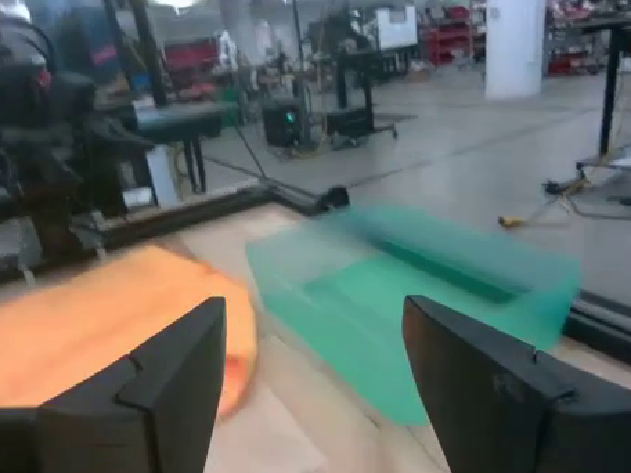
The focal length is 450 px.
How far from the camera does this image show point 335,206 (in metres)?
0.689

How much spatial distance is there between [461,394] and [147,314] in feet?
1.476

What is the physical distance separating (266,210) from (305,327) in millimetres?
410

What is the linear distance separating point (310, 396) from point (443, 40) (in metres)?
5.411

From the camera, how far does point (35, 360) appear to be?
419 mm

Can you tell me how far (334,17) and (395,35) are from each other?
715 mm

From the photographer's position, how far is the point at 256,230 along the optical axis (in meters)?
0.698

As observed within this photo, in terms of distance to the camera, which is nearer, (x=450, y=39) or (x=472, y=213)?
(x=472, y=213)

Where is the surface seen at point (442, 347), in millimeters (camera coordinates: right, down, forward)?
(24, 22, 90)

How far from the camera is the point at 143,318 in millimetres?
469

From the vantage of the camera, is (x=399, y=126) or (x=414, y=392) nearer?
(x=414, y=392)

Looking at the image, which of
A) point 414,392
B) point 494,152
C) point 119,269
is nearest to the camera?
point 414,392

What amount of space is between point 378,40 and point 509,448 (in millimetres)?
4983

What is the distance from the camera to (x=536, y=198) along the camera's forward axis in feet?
9.519

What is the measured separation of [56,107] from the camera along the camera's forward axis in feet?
1.698

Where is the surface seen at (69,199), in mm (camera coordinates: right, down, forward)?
(-365, -55, 634)

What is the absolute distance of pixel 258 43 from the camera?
4.192 meters

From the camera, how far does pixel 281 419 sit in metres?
0.323

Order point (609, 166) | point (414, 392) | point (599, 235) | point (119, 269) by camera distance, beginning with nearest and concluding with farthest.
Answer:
point (414, 392)
point (119, 269)
point (599, 235)
point (609, 166)

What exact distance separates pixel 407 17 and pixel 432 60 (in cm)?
75.6

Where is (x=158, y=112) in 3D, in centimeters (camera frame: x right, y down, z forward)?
(-45.1, -35.5, 124.7)

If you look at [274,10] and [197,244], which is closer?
[197,244]

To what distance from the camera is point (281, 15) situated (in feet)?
13.659
